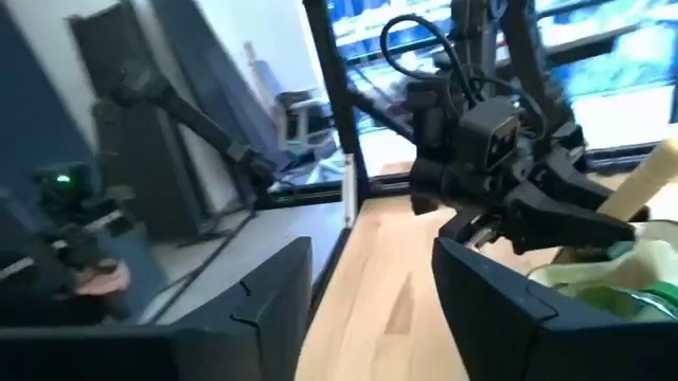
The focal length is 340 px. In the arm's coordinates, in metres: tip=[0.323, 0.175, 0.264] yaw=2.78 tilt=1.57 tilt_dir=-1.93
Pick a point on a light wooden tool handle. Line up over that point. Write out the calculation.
Light wooden tool handle: pixel (655, 170)
Spot straight below the gripper: below the picture
Gap right in the picture ≈ 0.159 m
Gap up in the picture ≈ 0.091 m
Picture right, in the arm's axes = (cos(yaw), sin(yaw)) = (cos(2.78), sin(2.78)) = (-0.935, 0.354)
Picture up, in the arm's axes = (-sin(yaw), cos(yaw)) = (-0.354, -0.935)
Move = gap right * picture right + gap up * picture up = 0.159 * (-0.935, 0.354) + 0.091 * (-0.354, -0.935) = (-0.181, -0.029) m
Goal = tip + move = (0.323, 0.175) + (-0.181, -0.029) = (0.142, 0.146) m
Length of the move = sqrt((-0.181)^2 + (-0.029)^2) = 0.183 m
Already lined up (within 0.02 m)? 0.183 >= 0.02, so no
